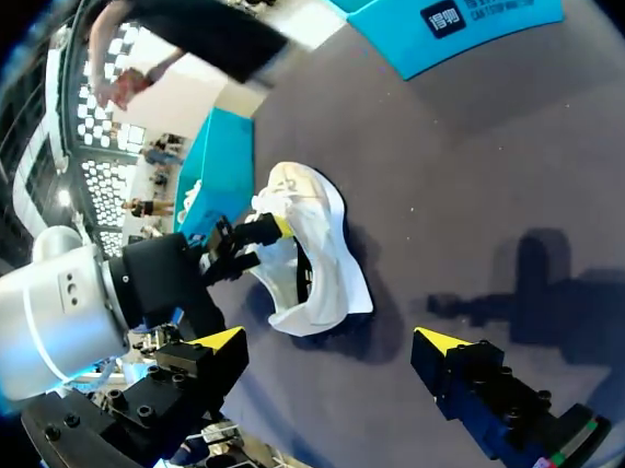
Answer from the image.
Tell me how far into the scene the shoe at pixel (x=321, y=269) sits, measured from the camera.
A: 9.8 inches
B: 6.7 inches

A

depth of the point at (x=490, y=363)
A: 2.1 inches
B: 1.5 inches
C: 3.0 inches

A

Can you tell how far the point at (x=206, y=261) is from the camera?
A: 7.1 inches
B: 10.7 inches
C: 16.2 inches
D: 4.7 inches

A

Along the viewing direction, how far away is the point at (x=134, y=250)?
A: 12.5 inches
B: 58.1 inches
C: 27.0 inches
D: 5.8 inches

D

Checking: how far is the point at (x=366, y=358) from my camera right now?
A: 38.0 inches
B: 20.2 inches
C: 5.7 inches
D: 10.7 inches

D

